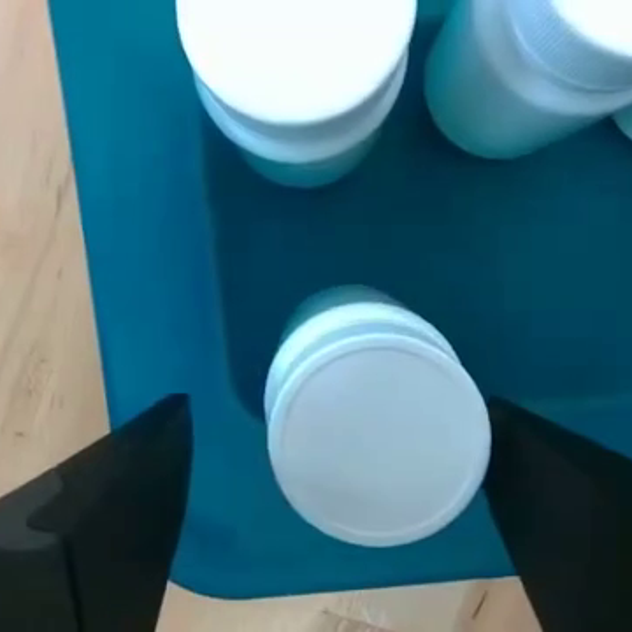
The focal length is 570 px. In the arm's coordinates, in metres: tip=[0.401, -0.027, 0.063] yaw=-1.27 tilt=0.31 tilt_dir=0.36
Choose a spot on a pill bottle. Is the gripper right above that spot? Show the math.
Pill bottle: at (376, 436)
Going straight down, the gripper lands at: (336, 420)
Error right in the image: about 0.005 m
Error up in the image: about 0.002 m
Image right, in the arm's axes = (cos(yaw), sin(yaw)) = (cos(-1.27), sin(-1.27)) = (0.296, -0.955)
Image up, in the arm's axes = (-sin(yaw), cos(yaw)) = (0.955, 0.296)
Move = error right * image right + error up * image up = 0.005 * (0.296, -0.955) + 0.002 * (0.955, 0.296) = (0.003, -0.004) m
Target = tip + move = (0.401, -0.027) + (0.003, -0.004) = (0.404, -0.031) m
Length of the move = sqrt(0.003^2 + (-0.004)^2) = 0.005 m
Lined up (within 0.02 m)? 0.005 < 0.02, so yes
